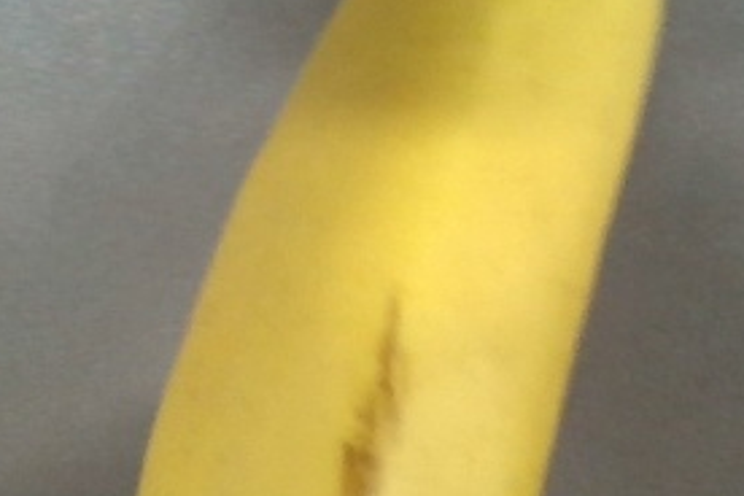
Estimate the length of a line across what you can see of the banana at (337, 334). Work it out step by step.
Real size ~ 4.2 cm
Endpoints: (197, 303), (565, 386)
Size in the image = sqrt((565 - 197)**2 + (386 - 303)**2) = 377 px
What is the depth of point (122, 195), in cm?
18.2
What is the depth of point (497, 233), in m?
0.110
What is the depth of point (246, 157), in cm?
18.0
